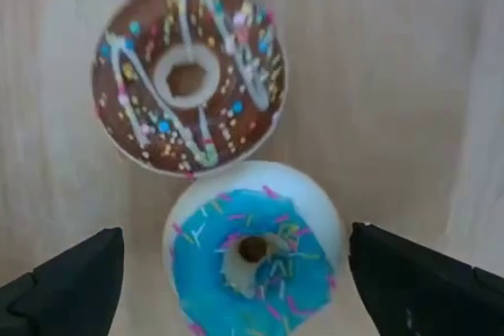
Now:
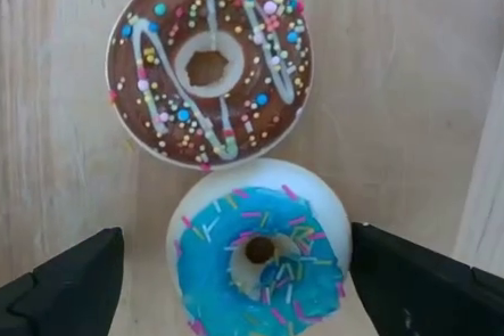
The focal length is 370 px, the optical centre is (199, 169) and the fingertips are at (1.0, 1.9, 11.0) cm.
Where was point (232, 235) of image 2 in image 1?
[220, 237]
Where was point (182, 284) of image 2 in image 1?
[178, 287]
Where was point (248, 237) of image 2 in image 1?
[237, 238]
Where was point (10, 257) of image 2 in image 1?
[14, 268]
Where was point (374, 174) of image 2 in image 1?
[358, 171]
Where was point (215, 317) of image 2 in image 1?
[213, 317]
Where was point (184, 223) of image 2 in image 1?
[175, 230]
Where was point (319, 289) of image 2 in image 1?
[310, 283]
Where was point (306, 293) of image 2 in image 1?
[298, 288]
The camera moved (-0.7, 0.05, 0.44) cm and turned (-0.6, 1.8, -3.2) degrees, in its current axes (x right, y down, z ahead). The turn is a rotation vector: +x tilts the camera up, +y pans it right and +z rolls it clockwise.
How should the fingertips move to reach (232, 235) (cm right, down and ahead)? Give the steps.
Match in image 1: (220, 237)
Lens distortion: small
With the camera's turn undone = (220, 237) rotated by (0.6, -1.8, 3.2) degrees = (205, 234)
Disparity in x = 205 - 232 = -27 px
Pixels from centre = 205 - 199 = 6 px
Depth = (focal length * move right - pixels from centre * move ahead) / disparity = (370 * (-0.7) - 6 * 0.44) / (-27) = (-259 - 2.64) / (-27) = -261.64 / (-27) = 9.7 cm
Right of the camera = (x - centre x) * depth / focal length = (232 - 199) * 9.7 / 370 = 0.9 cm
Down from the camera = (y - centre y) * depth / focal length = (235 - 169) * 9.7 / 370 = 1.7 cm
Offset = (right, down, depth) - fingertips = (0.9, 1.7, 9.7) - (1.0, 1.9, 11.0) = (-0.1, -0.2, -1.3) cm
Between the fingers? yes
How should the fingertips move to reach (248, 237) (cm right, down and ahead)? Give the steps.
Match in image 1: (237, 238)
Lens distortion: small
With the camera's turn undone = (237, 238) rotated by (0.6, -1.8, 3.2) degrees = (221, 236)
Disparity in x = 221 - 248 = -27 px
Pixels from centre = 221 - 199 = 22 px
Depth = (focal length * move right - pixels from centre * move ahead) / disparity = (370 * (-0.7) - 22 * 0.44) / (-27) = (-259 - 9.68) / (-27) = -268.68 / (-27) = 10.0 cm
Right of the camera = (x - centre x) * depth / focal length = (248 - 199) * 10.0 / 370 = 1.3 cm
Down from the camera = (y - centre y) * depth / focal length = (237 - 169) * 10.0 / 370 = 1.8 cm
Offset = (right, down, depth) - fingertips = (1.3, 1.8, 10.0) - (1.0, 1.9, 11.0) = (0.3, -0.1, -1.0) cm
Between the fingers? yes
